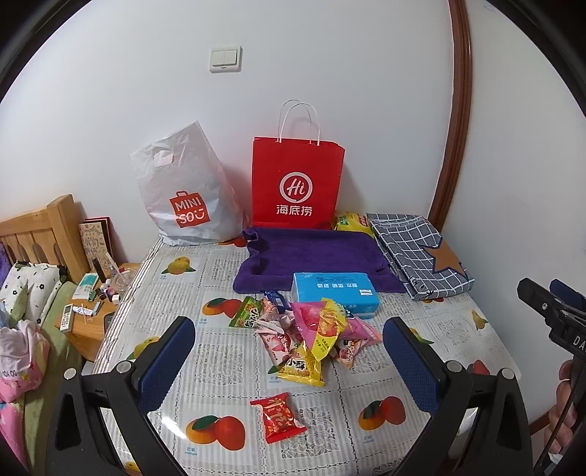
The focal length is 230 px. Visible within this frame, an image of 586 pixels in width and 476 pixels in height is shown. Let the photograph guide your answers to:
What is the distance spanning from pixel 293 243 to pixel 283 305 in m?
0.236

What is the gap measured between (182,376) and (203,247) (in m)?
0.363

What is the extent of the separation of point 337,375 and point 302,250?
35.1 centimetres

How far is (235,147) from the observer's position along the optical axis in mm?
593

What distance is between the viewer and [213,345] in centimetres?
34.6

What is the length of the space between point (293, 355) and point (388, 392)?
17.1 centimetres

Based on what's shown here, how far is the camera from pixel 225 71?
0.457m

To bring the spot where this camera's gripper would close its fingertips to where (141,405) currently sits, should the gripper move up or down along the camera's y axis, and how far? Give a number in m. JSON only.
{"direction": "down", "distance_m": 0.017}

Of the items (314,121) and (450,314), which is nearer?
(450,314)

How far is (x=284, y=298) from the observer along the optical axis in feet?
1.475

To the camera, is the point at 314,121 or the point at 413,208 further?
the point at 413,208

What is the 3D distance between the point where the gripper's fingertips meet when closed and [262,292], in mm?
298

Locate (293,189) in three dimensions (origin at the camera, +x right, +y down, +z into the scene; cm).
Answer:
(1.2, -16.9, 56.5)

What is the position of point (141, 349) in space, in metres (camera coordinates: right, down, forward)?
(-0.257, 0.165, 0.305)

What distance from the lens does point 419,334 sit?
39.0 cm

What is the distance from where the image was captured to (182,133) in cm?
37.8

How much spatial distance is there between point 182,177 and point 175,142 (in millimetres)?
87

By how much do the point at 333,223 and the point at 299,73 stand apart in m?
0.471

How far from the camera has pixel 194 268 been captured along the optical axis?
50.2 cm

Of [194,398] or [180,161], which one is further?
[180,161]

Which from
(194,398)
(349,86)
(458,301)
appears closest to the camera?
(194,398)

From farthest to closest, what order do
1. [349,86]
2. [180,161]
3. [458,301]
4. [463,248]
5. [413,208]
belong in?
1. [413,208]
2. [463,248]
3. [349,86]
4. [458,301]
5. [180,161]

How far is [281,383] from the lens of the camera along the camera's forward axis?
0.298 metres

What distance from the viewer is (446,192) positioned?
68.6 centimetres

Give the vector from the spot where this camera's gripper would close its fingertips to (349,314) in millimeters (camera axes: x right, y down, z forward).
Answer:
(90, 55, 192)

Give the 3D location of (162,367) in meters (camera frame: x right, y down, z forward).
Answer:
(-0.050, 0.045, 0.070)

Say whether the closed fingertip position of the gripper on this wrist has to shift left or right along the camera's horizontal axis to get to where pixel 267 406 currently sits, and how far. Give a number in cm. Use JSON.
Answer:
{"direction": "left", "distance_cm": 2.9}
